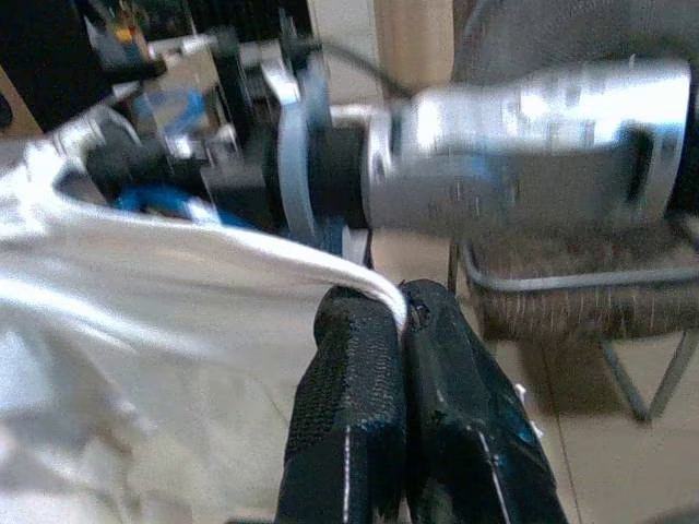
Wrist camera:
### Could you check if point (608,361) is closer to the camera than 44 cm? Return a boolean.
false

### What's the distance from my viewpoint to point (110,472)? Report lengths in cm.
22.8 cm

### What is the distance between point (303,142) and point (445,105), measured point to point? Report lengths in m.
0.059 m

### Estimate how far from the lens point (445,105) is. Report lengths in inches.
6.9 in

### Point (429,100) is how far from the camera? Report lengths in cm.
17.8 cm

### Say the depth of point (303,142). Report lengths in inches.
6.8 in

